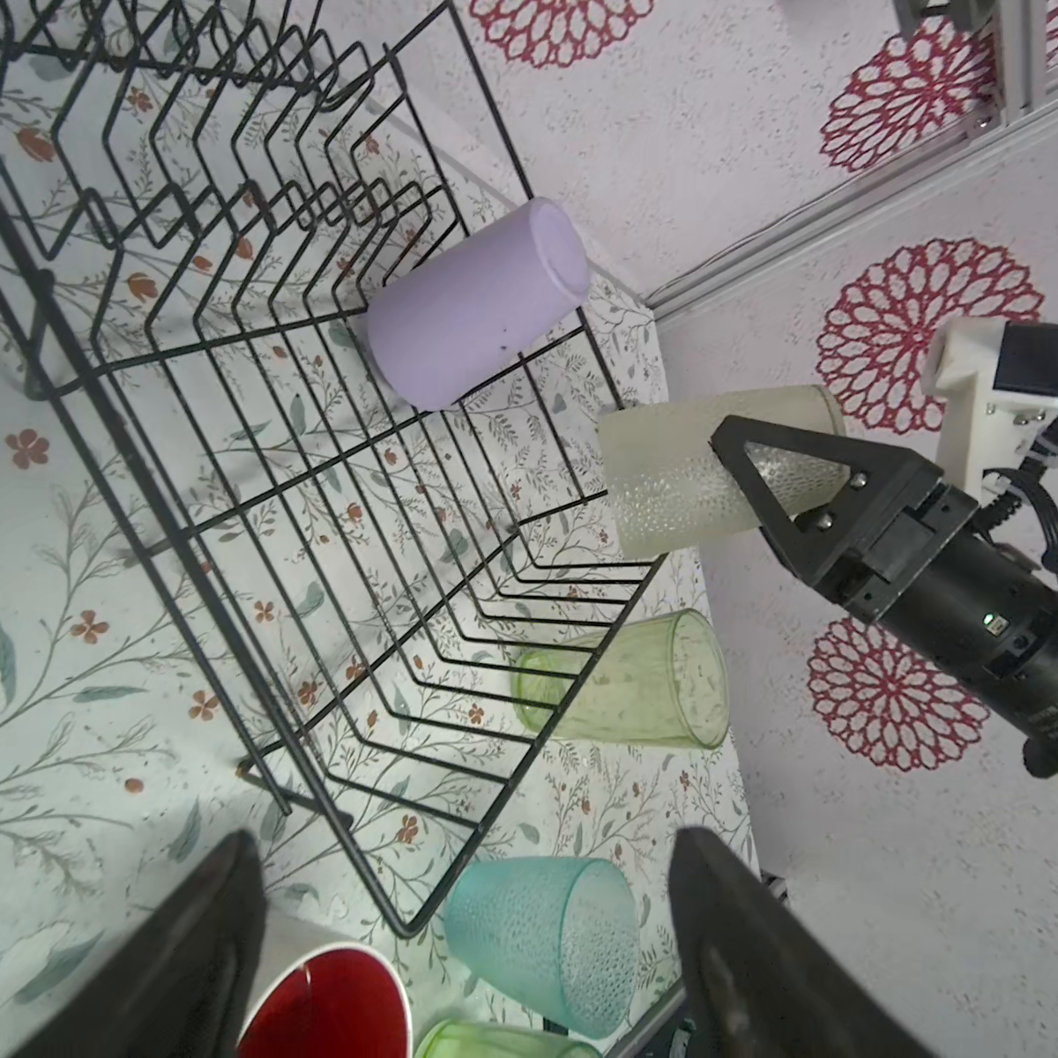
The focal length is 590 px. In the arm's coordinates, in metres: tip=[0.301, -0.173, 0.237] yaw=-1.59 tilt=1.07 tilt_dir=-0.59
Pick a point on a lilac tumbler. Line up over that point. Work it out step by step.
Lilac tumbler: pixel (469, 310)
Going straight down, the gripper lands at: (78, 807)
Gap right in the picture ≈ 0.126 m
Gap up in the picture ≈ 0.250 m
Picture right, in the arm's axes = (cos(yaw), sin(yaw)) = (cos(-1.59), sin(-1.59)) = (-0.019, -1.000)
Picture up, in the arm's axes = (-sin(yaw), cos(yaw)) = (1.000, -0.019)
Move = gap right × picture right + gap up × picture up = 0.126 × (-0.019, -1.000) + 0.250 × (1.000, -0.019) = (0.248, -0.131) m
Target = tip + move = (0.301, -0.173) + (0.248, -0.131) = (0.549, -0.304) m
Distance to move = √(0.248² + (-0.131)²) = 0.280 m
Already lined up (within 0.02 m)? 0.280 ≥ 0.02, so no
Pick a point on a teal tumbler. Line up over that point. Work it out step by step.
Teal tumbler: pixel (540, 916)
Going straight down, the gripper lands at: (78, 807)
Gap right in the picture ≈ 0.202 m
Gap up in the picture ≈ -0.056 m
Picture right, in the arm's axes = (cos(yaw), sin(yaw)) = (cos(-1.59), sin(-1.59)) = (-0.019, -1.000)
Picture up, in the arm's axes = (-sin(yaw), cos(yaw)) = (1.000, -0.019)
Move = gap right × picture right + gap up × picture up = 0.202 × (-0.019, -1.000) + (-0.056) × (1.000, -0.019) = (-0.060, -0.201) m
Target = tip + move = (0.301, -0.173) + (-0.060, -0.201) = (0.241, -0.374) m
Distance to move = √((-0.060)² + (-0.201)²) = 0.210 m
Already lined up (within 0.02 m)? 0.210 ≥ 0.02, so no
